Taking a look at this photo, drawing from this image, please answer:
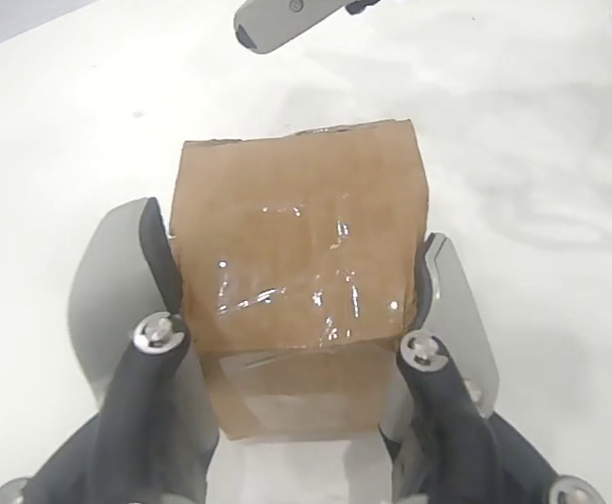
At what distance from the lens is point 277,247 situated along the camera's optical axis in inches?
4.84

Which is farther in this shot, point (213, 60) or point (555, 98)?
point (213, 60)

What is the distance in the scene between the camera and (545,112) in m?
0.27

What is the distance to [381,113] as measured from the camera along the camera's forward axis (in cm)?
28.4

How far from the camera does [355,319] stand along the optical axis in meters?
0.12

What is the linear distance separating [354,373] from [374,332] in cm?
1.7

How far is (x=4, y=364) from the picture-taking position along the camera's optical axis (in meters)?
0.21

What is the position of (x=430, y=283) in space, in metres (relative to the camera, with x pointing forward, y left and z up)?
(0.113, -0.031, -0.008)

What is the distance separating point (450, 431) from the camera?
79mm

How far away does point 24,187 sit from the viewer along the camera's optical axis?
0.28 meters

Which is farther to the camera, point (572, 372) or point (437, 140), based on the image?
point (437, 140)

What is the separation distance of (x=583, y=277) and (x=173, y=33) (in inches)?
13.43

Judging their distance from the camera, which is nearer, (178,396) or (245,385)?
(178,396)

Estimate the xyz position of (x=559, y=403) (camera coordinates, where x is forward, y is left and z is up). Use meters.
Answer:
(0.180, -0.102, -0.061)

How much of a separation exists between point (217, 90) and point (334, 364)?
0.821 feet

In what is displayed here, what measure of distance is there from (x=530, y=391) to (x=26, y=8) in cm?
235.9

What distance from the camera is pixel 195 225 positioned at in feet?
0.42

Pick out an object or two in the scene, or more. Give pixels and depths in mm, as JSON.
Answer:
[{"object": "small brown carton", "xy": [296, 260], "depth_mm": 121}]
